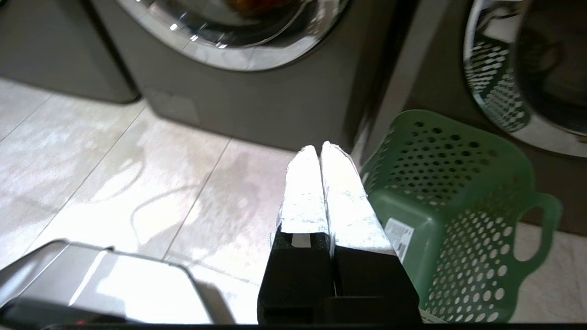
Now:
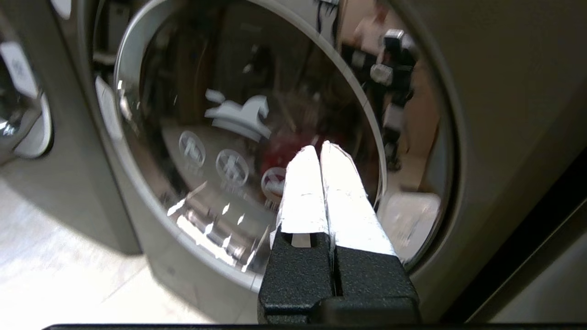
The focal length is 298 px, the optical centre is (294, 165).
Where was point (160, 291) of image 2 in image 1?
[164, 125]
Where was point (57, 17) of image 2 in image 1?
out of view
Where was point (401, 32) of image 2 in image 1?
out of view
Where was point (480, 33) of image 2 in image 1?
out of view
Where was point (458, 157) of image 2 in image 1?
out of view
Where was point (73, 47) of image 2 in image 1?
out of view
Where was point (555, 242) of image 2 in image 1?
out of view
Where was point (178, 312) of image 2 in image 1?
[184, 136]
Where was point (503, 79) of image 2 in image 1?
out of view
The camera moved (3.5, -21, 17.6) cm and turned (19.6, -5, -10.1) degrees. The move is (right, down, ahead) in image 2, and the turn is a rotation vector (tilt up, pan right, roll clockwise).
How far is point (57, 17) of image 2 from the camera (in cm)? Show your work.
Match in image 1: out of view, so can't triangulate
Depth by eye ≈ 42.2 cm
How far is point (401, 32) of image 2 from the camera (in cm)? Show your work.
Match in image 1: out of view, so can't triangulate
Depth by eye ≈ 23.5 cm
